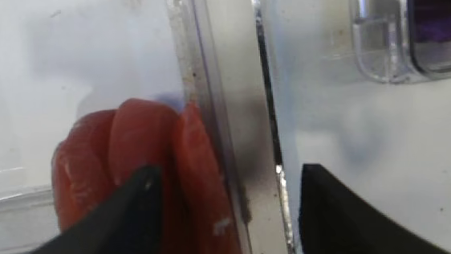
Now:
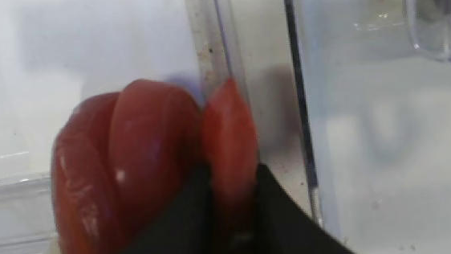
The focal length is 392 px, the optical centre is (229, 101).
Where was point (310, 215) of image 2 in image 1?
[283, 223]
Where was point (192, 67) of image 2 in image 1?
[177, 89]
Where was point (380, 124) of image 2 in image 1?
[342, 140]
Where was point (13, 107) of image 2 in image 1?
[11, 125]
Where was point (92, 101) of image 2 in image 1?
[92, 117]
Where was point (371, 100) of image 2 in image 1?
[333, 118]
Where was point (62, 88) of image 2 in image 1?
[58, 108]
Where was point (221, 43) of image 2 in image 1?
[203, 68]
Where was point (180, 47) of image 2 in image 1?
[166, 72]
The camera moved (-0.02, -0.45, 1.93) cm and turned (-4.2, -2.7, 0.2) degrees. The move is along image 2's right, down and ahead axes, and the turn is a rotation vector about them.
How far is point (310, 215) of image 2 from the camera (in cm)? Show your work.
In image 1: (283, 223)
Lens distortion: small
Corrected for the turn = (283, 223) rotated by (4.2, 2.7, -0.2) degrees = (301, 193)
Shift in y = 193 − 215 = -22 px
Pixels from centre = 193 − 101 = 92 px
Depth = (focal length × move down − pixels from centre × move ahead) / shift = (392 × (-0.45) − 92 × 1.93) / (-22) = (-176.4 − 177.56) / (-22) = -353.96 / (-22) = 16.1 cm
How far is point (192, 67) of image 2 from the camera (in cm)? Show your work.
In image 1: (177, 89)
Lens distortion: small
Corrected for the turn = (177, 89) rotated by (4.2, 2.7, -0.2) degrees = (195, 60)
Shift in y = 60 − 67 = -7 px, too small to triangulate
Depth by eye ≈ 15.3 cm
